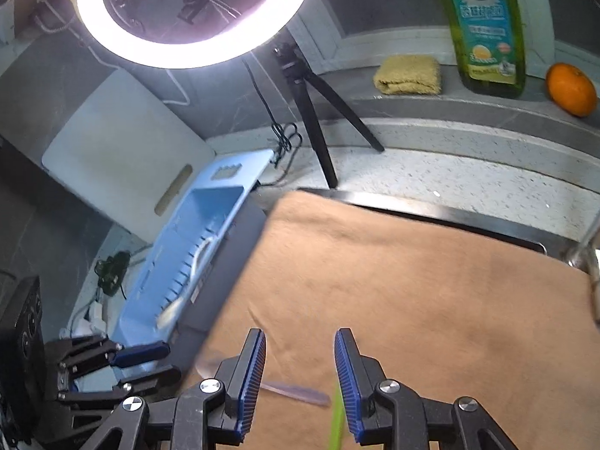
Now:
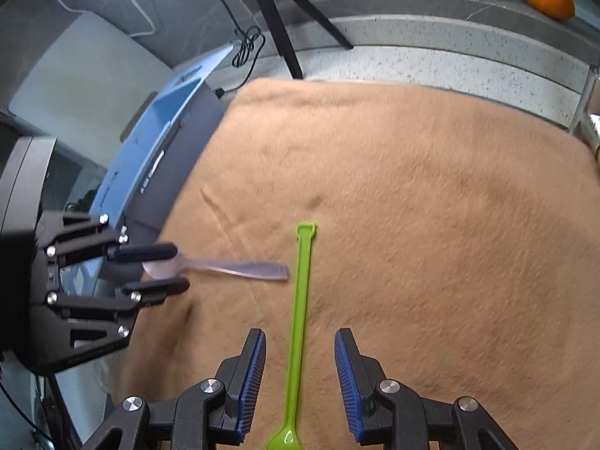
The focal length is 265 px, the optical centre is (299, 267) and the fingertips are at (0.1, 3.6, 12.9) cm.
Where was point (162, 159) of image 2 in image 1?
[210, 272]
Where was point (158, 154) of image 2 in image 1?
[207, 268]
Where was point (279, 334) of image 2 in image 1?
[320, 443]
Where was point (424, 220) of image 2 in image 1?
[437, 368]
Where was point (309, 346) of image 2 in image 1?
out of view
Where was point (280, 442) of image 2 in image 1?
out of view
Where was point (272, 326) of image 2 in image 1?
[315, 437]
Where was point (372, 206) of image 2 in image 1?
[398, 354]
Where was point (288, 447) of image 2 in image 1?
out of view
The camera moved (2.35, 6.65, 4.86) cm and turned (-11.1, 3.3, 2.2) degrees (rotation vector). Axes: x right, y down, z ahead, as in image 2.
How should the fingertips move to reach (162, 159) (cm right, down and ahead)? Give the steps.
Same point in image 1: (210, 272)
Lens distortion: too large to triangulate
Estimated depth ~ 23.3 cm
Right of the camera ~ -14.3 cm
Down from the camera ~ -11.3 cm
Offset = (right, down, depth) - fingertips = (-14.3, -11.3, 23.3) - (0.1, 3.6, 12.9) = (-14.4, -14.9, 10.4) cm
Between the fingers? no
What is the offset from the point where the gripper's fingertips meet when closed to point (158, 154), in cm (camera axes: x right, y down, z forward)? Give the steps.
Same point in image 1: (207, 268)
Lens distortion: too large to triangulate
Estimated depth ~ 22.7 cm
Right of the camera ~ -14.5 cm
Down from the camera ~ -11.6 cm
Offset = (right, down, depth) - fingertips = (-14.5, -11.6, 22.7) - (0.1, 3.6, 12.9) = (-14.6, -15.2, 9.8) cm
Between the fingers? no
